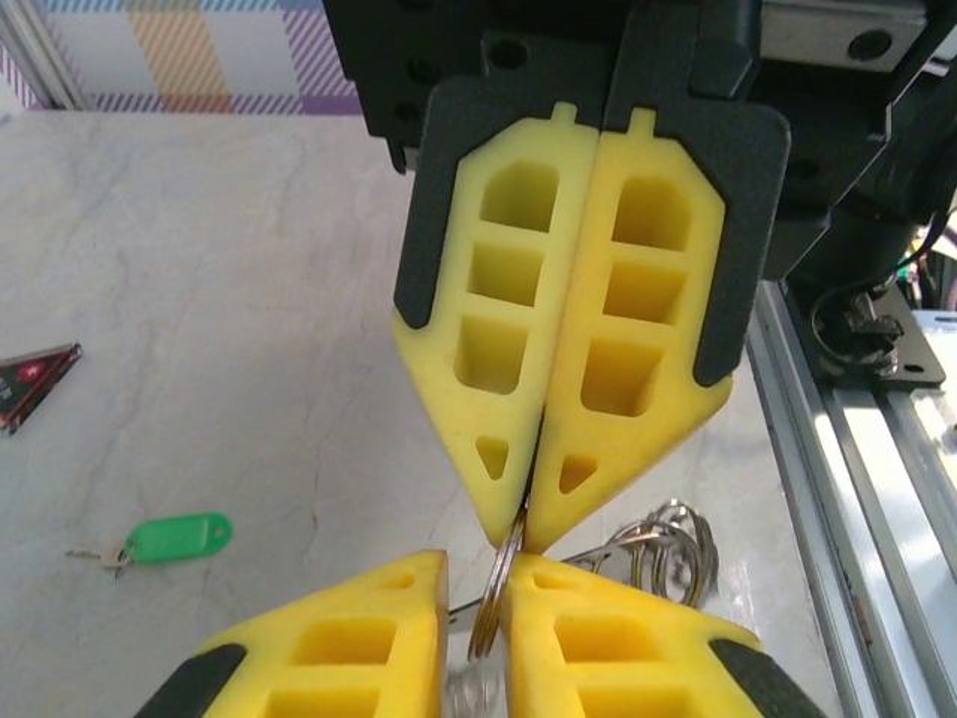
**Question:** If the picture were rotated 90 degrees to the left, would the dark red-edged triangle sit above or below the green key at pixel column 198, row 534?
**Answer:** below

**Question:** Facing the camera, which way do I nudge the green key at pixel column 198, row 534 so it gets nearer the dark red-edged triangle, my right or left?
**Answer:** right

